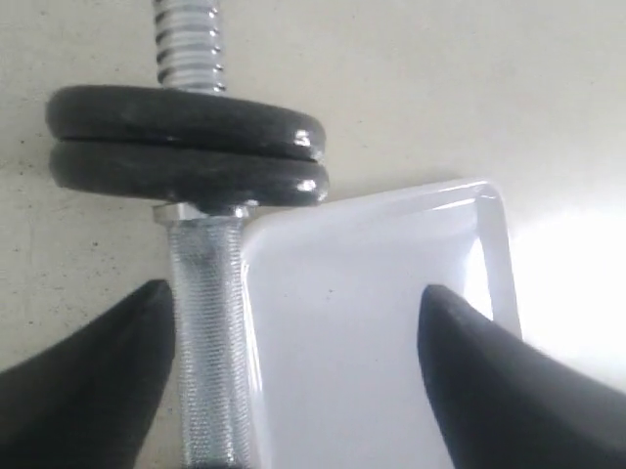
If you stretched a string from the surface at (360, 188) straight to the visible tray at pixel (380, 314), how long would it be? I need it in centimetres. Return JSON. -> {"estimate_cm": 7.1}
Determine the additional camera distance of the visible tray at pixel (380, 314) over the surface at (298, 382). I need it in centimetres. Return JSON. -> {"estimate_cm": 3.7}
Along the viewing direction, how far away is the surface at (555, 321)? I need it in centimetres. Return JSON. -> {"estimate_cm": 38.1}
Tell me how far into the scene the surface at (36, 285) sits, measured from the camera. I need it in centimetres. Return JSON. -> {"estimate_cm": 16.4}
